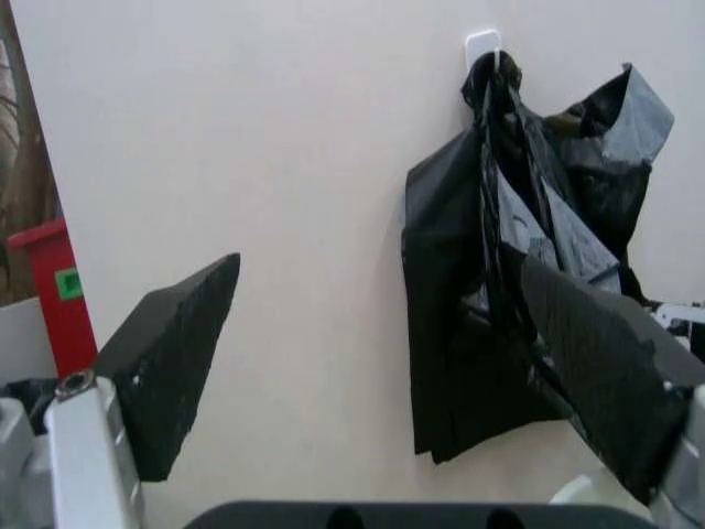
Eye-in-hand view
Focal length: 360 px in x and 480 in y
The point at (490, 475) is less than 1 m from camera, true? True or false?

True.

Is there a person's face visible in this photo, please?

No, there isn't.

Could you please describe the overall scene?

Black plastic hangs from a small white hook on a plain, pale surface. Dark gripper fingers with pale fittings reach in from both sides, and a red object with a green patch is partly visible at the left.

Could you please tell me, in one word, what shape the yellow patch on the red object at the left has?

Green

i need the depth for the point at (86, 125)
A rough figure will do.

0.46 m.

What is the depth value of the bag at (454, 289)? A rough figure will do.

0.48 m.

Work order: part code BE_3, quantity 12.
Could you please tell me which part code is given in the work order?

BE_3

